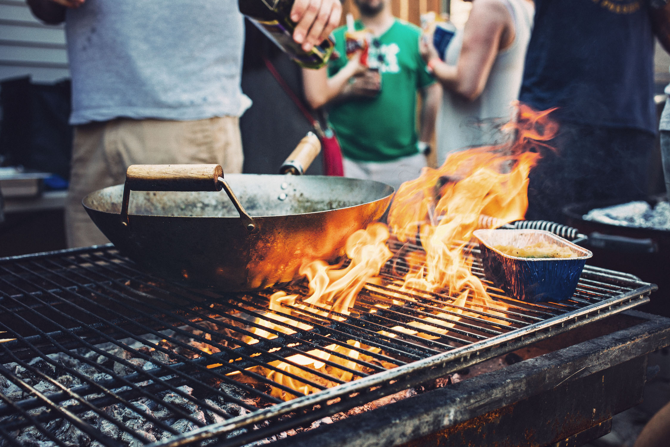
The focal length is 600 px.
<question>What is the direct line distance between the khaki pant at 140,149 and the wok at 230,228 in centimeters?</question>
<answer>58.9</answer>
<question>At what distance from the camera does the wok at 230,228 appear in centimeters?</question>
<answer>70.4</answer>
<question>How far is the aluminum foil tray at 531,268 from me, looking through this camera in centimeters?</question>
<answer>75.8</answer>
